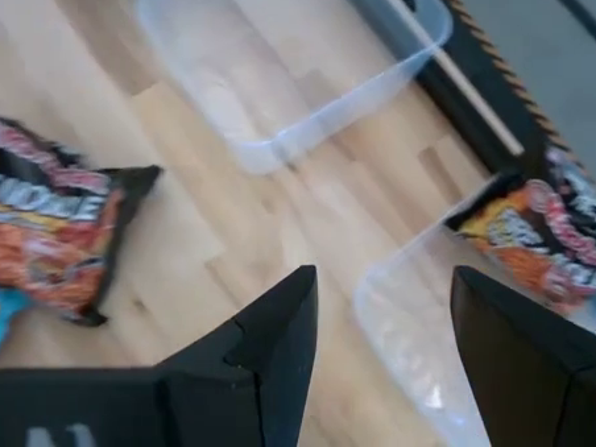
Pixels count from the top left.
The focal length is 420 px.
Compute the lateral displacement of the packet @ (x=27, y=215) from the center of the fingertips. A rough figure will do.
The left/right gap between the gripper fingers and the packet @ (x=27, y=215) measures 22 centimeters left.
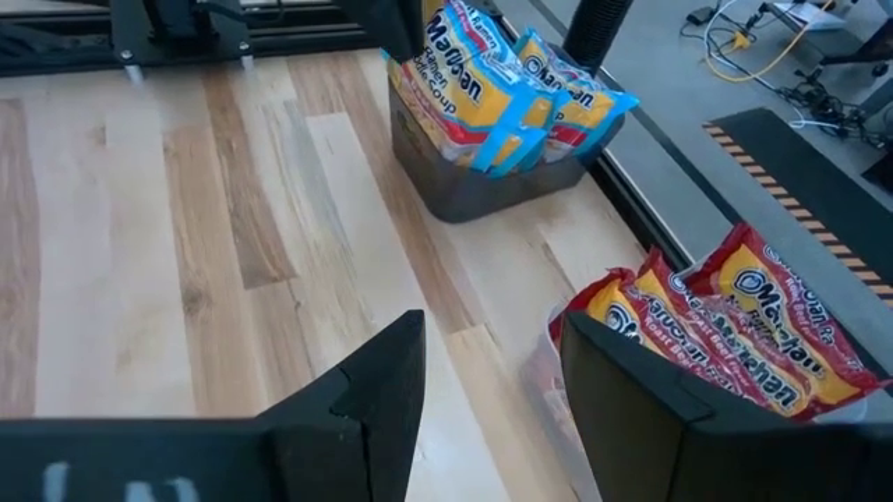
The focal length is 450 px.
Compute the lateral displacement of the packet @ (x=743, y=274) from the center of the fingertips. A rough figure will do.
The left/right gap between the gripper fingers and the packet @ (x=743, y=274) measures 20 centimeters right.
